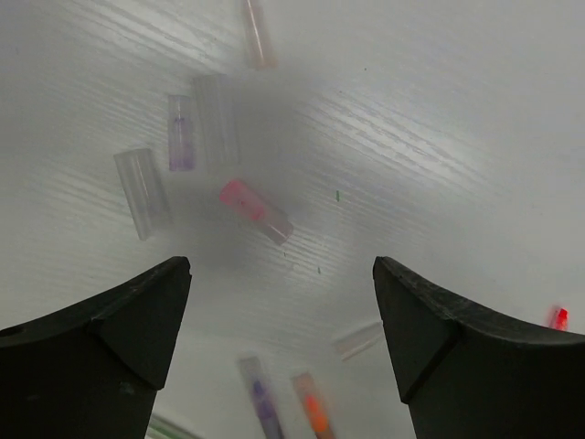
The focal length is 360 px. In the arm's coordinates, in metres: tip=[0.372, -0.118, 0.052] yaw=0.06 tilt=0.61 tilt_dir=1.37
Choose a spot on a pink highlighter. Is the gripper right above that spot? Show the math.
Pink highlighter: pixel (272, 223)
Where the gripper would land: (271, 233)
Offset right in the image: about 0.001 m
Offset up in the image: about 0.005 m
Image right, in the arm's axes = (cos(yaw), sin(yaw)) = (cos(0.06), sin(0.06)) = (0.998, 0.060)
Image up, in the arm's axes = (-sin(yaw), cos(yaw)) = (-0.060, 0.998)
Move = offset right * image right + offset up * image up = 0.001 * (0.998, 0.060) + 0.005 * (-0.060, 0.998) = (0.001, 0.005) m
Target = tip + move = (0.372, -0.118) + (0.001, 0.005) = (0.373, -0.113) m
Length of the move = sqrt(0.001^2 + 0.005^2) = 0.005 m
Lined up (within 0.02 m)? 0.005 < 0.02, so yes
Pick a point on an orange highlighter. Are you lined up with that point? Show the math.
Orange highlighter: pixel (303, 383)
Where the gripper would land: (271, 233)
Offset right in the image: about 0.018 m
Offset up in the image: about -0.103 m
Image right, in the arm's axes = (cos(yaw), sin(yaw)) = (cos(0.06), sin(0.06)) = (0.998, 0.060)
Image up, in the arm's axes = (-sin(yaw), cos(yaw)) = (-0.060, 0.998)
Move = offset right * image right + offset up * image up = 0.018 * (0.998, 0.060) + (-0.103) * (-0.060, 0.998) = (0.024, -0.102) m
Target = tip + move = (0.372, -0.118) + (0.024, -0.102) = (0.396, -0.220) m
Length of the move = sqrt(0.024^2 + (-0.102)^2) = 0.105 m
Lined up (within 0.02 m)? 0.105 >= 0.02, so no
